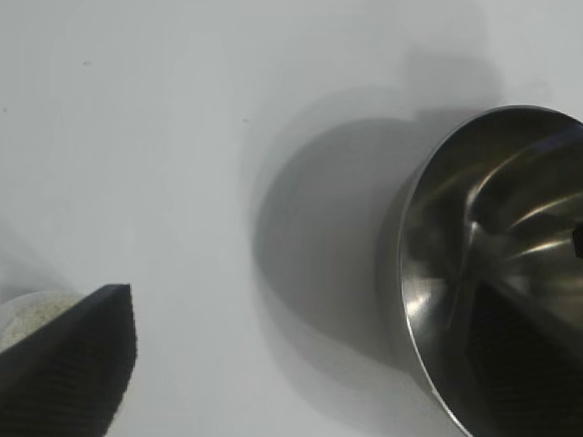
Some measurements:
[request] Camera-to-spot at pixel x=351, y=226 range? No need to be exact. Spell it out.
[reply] thirty-seven centimetres
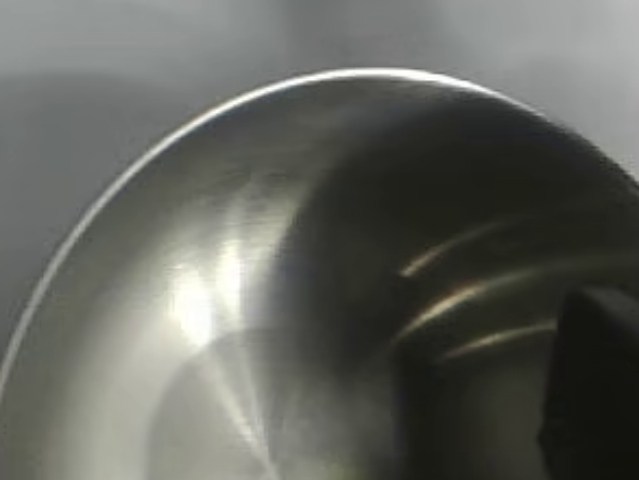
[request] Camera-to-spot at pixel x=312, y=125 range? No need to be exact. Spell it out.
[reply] thirty centimetres
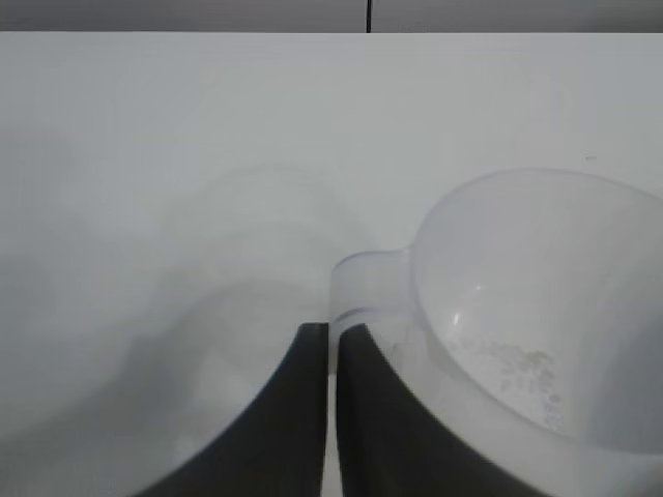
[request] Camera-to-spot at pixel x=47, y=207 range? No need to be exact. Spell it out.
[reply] twenty-eight centimetres
